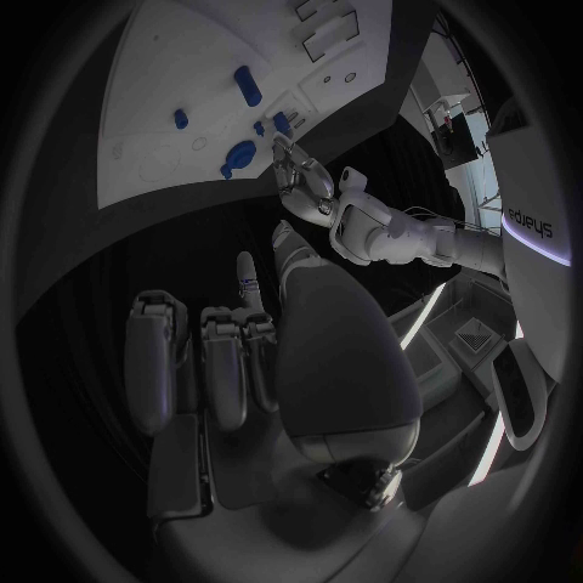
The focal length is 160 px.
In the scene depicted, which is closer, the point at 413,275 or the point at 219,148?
the point at 219,148

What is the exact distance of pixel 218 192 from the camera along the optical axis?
0.383 m

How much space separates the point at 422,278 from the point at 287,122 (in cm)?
145.6

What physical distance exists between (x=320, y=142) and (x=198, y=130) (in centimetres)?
39.7

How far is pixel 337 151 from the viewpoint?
56.7 centimetres

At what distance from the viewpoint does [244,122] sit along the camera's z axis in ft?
0.662

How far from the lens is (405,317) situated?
2.277 m

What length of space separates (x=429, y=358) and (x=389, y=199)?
6.125 feet

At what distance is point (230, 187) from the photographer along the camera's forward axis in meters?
0.403

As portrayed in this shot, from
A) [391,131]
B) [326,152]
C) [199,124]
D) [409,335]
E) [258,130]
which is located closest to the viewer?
[199,124]

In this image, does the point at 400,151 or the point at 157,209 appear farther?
the point at 400,151

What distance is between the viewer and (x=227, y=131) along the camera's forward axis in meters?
0.200

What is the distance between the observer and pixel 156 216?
0.271m

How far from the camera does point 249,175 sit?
0.403 metres

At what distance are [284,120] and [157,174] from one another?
213 mm

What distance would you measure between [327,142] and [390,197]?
83.7cm

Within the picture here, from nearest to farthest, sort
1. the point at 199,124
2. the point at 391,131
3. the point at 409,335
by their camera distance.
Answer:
the point at 199,124
the point at 391,131
the point at 409,335

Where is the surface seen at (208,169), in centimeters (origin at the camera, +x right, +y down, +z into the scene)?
(-15.3, -18.8, 25.9)

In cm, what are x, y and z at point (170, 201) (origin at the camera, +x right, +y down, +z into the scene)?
(-24.1, -14.9, 26.5)

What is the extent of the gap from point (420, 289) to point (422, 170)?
813mm

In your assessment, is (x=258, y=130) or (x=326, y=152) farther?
(x=326, y=152)

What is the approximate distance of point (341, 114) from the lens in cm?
30.3

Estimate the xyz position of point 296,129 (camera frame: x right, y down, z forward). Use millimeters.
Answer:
(20, -279, 285)
